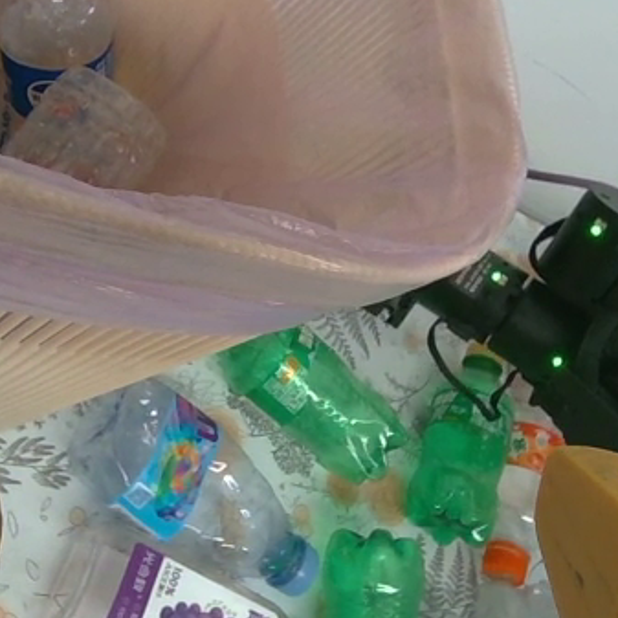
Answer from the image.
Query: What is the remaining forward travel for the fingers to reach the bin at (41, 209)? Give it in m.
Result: Still 0.033 metres.
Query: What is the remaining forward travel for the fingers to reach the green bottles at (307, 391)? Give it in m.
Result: Still 0.286 metres.
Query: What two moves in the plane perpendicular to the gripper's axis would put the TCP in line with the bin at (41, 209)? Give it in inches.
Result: The alignment correction needed for the bin at (41, 209) in the gripper frame is 1.4 inches to the left and 1.0 inches up.
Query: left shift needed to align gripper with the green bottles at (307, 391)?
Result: No
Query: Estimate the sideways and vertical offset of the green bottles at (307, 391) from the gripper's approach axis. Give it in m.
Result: The gripper should go 0.028 metres to the right and 0.214 metres down.
